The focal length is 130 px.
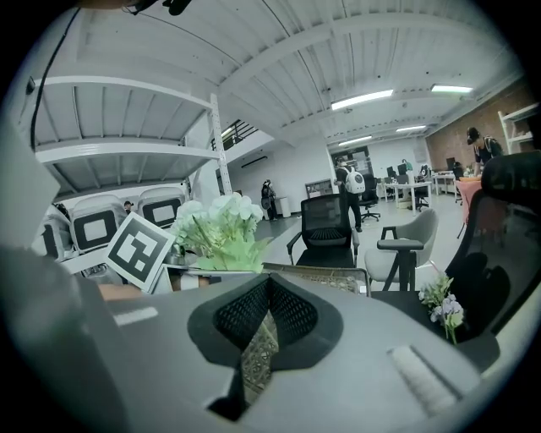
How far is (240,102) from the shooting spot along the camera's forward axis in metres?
1.840

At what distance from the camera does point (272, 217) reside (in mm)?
4696

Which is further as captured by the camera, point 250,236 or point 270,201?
point 270,201

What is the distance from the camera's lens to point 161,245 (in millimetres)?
106

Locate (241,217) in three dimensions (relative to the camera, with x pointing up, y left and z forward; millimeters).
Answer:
(-8, 45, 189)

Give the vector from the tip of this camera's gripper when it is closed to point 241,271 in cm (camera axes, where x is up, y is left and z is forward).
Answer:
(-3.0, 3.6, 6.3)

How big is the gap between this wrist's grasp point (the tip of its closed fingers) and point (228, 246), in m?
0.085

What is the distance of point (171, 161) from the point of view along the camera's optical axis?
0.659 metres

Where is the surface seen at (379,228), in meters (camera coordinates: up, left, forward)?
(-0.337, -2.193, 2.148)

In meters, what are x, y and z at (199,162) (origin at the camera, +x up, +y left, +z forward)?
(0.359, 0.525, 0.825)

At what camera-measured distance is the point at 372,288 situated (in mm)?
974

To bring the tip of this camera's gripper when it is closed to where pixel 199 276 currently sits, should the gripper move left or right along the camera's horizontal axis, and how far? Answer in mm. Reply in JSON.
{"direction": "left", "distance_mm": 78}

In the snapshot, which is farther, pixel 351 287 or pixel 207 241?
pixel 351 287

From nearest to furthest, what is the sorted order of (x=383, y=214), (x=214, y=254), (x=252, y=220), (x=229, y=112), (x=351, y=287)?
1. (x=214, y=254)
2. (x=252, y=220)
3. (x=351, y=287)
4. (x=229, y=112)
5. (x=383, y=214)

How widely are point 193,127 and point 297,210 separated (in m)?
4.026

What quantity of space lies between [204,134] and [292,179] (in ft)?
11.867

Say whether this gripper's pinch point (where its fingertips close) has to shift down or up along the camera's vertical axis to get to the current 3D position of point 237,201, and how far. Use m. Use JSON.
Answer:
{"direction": "up", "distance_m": 0.069}

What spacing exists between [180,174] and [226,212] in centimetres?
111.7

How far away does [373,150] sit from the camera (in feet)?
13.327

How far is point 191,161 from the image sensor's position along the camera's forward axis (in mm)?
748

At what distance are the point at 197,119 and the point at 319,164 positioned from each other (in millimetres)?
3964

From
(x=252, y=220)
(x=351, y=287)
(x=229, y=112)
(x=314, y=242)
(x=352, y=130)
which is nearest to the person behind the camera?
(x=252, y=220)

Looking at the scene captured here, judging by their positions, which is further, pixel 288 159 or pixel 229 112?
pixel 288 159

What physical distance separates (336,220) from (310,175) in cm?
340.1

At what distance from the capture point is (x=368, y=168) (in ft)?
14.415

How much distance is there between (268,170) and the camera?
4771 millimetres

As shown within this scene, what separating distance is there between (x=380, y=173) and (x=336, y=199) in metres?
4.957
